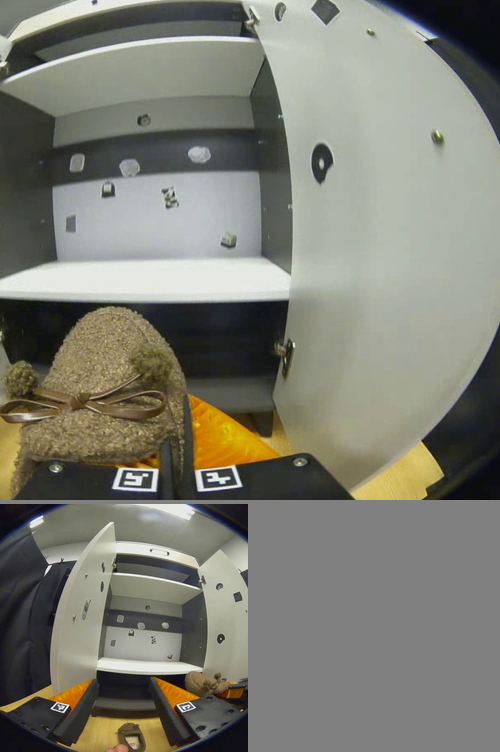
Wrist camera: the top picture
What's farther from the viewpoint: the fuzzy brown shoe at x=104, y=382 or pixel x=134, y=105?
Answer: pixel x=134, y=105
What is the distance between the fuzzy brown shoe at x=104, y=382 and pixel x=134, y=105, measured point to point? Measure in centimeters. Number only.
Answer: 66.8
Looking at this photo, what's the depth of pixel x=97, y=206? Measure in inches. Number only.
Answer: 21.4
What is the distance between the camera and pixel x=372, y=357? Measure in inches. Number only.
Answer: 6.2
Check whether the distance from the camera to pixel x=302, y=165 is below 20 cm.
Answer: no
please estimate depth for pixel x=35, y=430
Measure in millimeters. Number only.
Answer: 60
